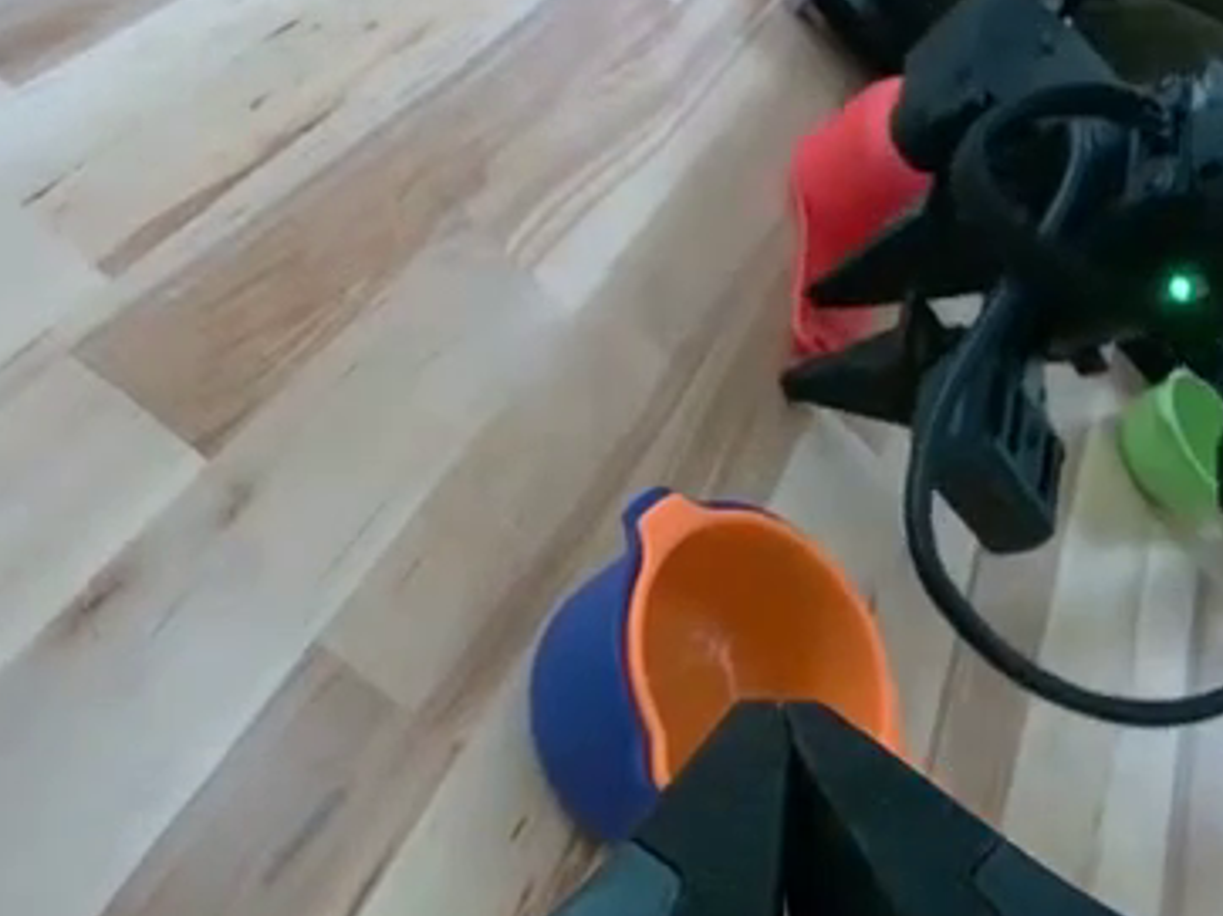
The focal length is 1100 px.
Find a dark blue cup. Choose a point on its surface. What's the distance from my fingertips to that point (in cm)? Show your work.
Where the fingertips would meet: pixel (791, 755), depth ≈ 11.0 cm
Dark blue cup: pixel (582, 697), depth ≈ 25.6 cm
Ahead = object depth - fingertip depth = 25.6 - 11.0 = 14.6 cm
Right of the fingertips ≈ -3.5 cm
Down from the fingertips ≈ 1.2 cm
Total distance = √(ahead² + right² + down²) = √(14.6² + (-3.5)² + 1.2²) = 15.1 cm
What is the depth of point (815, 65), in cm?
48.7
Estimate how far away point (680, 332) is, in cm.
36.9
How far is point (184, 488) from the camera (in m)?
0.248
